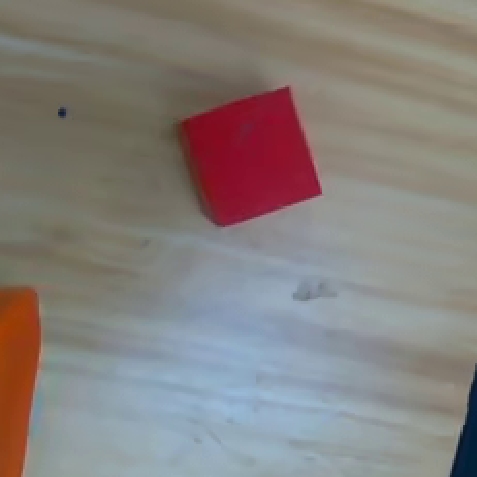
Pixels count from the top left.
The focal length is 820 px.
What width must the gripper clear to close on the small matte red cube, in cm?
Answer: Just about 4.0 cm.
Along the viewing direction, how far away is the small matte red cube, in cm?
Answer: About 28.1 cm from the camera.
